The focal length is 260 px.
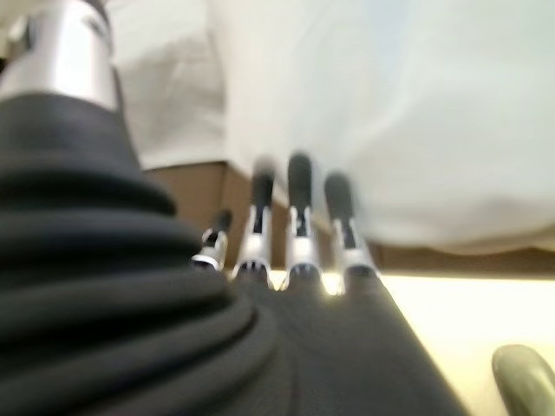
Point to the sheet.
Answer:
(390, 113)

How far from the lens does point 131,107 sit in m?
0.278

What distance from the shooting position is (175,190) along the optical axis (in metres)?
0.309

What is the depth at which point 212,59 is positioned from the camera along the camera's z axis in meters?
0.220
